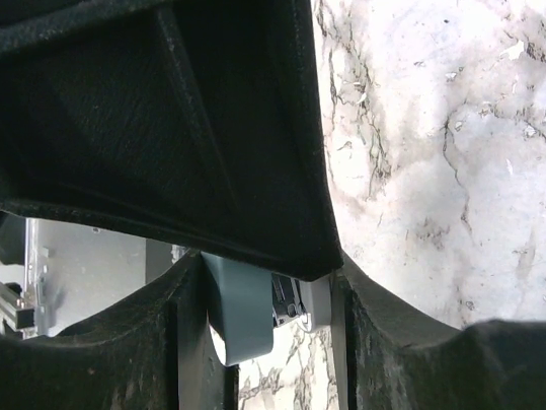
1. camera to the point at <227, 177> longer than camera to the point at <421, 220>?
No.
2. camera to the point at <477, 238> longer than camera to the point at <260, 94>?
Yes.
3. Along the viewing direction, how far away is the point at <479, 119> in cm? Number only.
17.3
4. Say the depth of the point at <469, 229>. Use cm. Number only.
17.5
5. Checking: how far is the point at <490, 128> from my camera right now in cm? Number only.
16.9
